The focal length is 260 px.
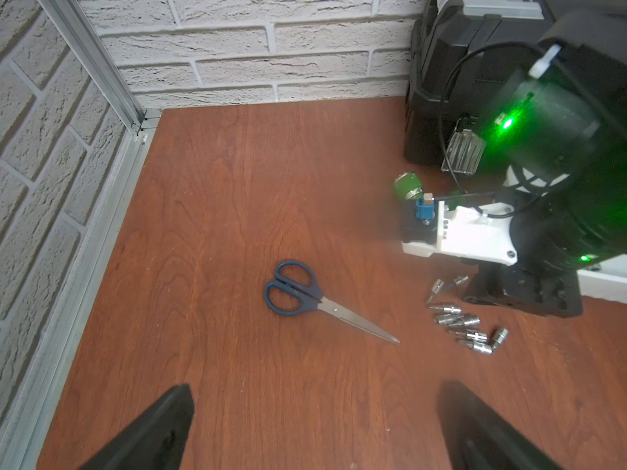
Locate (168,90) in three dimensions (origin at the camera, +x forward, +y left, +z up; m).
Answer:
(0.522, 0.281, 0.262)

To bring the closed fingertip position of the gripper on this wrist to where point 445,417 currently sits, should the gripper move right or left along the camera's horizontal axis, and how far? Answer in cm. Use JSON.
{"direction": "right", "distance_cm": 4.3}

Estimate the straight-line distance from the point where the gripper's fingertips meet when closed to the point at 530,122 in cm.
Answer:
20.0

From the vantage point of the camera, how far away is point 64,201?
39.7 cm

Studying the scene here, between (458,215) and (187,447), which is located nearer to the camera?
(458,215)

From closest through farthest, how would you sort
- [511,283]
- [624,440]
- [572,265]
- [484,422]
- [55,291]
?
[484,422], [572,265], [511,283], [624,440], [55,291]

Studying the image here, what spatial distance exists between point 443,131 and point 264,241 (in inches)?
11.27

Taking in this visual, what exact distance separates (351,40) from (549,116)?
40.3cm

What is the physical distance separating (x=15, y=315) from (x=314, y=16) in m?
0.574

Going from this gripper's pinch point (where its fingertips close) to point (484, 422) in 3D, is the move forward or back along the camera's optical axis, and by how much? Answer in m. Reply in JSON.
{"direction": "back", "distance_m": 0.025}

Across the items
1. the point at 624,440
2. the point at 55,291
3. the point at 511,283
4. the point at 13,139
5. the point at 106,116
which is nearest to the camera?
the point at 511,283

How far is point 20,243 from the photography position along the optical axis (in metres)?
0.334

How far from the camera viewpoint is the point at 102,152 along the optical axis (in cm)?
47.7

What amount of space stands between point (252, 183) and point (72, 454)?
1.145ft

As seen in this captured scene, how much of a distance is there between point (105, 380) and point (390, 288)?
33.7 cm

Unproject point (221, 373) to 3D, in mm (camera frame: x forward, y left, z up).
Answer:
(286, 99, -142)

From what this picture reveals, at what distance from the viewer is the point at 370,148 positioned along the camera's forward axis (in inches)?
17.62

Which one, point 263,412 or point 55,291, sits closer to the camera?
point 263,412

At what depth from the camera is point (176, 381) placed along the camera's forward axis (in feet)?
0.931

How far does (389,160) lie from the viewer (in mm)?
431

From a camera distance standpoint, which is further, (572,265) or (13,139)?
(13,139)

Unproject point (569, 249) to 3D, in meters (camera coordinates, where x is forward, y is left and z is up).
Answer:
(0.179, -0.177, -0.009)

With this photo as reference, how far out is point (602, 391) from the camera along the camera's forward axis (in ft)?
0.871

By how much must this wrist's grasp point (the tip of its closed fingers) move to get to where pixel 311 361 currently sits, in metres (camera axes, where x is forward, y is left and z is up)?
(0.194, 0.004, -0.079)

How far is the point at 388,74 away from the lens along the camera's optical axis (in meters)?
0.510

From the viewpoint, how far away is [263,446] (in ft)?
0.830

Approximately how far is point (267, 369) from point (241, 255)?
13.9 cm
